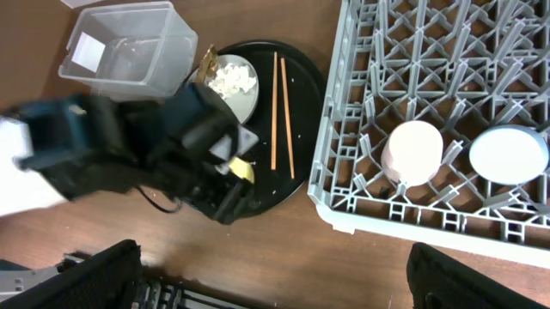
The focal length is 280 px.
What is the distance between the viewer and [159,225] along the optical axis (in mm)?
565

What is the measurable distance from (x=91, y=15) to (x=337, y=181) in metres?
0.728

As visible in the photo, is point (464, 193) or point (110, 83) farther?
point (110, 83)

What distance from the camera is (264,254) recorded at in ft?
1.537

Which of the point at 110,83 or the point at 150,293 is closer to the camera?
the point at 150,293

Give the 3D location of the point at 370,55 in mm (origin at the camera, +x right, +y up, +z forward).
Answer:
(166, 167, 470)

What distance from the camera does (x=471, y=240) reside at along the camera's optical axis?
0.343 m

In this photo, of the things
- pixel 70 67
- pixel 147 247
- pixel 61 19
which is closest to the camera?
pixel 147 247

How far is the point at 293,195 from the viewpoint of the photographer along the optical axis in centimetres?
47.6

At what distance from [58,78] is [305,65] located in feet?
2.621

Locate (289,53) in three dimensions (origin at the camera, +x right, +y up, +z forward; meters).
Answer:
(0.032, 0.195, 0.540)

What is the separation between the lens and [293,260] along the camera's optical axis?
17.61 inches

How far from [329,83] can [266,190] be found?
212 mm

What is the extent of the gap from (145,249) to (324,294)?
365 mm

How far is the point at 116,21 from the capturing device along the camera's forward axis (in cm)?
70.6

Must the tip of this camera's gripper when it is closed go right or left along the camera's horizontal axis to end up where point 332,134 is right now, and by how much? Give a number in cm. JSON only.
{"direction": "right", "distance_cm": 8.6}

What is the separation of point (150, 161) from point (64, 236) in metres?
0.596

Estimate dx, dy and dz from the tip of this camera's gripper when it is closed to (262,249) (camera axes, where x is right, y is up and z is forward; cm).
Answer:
(-1.7, -12.7, 37.7)

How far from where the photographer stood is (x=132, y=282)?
0.090m

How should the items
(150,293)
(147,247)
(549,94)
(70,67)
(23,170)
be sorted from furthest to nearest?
1. (70,67)
2. (147,247)
3. (150,293)
4. (549,94)
5. (23,170)

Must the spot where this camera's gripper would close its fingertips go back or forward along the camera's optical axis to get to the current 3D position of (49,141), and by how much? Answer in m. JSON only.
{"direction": "forward", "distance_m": 0.109}

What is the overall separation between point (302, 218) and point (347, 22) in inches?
12.53

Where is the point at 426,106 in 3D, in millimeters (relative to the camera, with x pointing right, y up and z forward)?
(227, 69, 408)

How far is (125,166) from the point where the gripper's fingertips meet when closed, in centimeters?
18.4

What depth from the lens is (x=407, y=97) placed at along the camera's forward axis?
426 mm

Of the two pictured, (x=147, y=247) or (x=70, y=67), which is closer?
(x=147, y=247)

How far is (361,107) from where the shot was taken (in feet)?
1.481
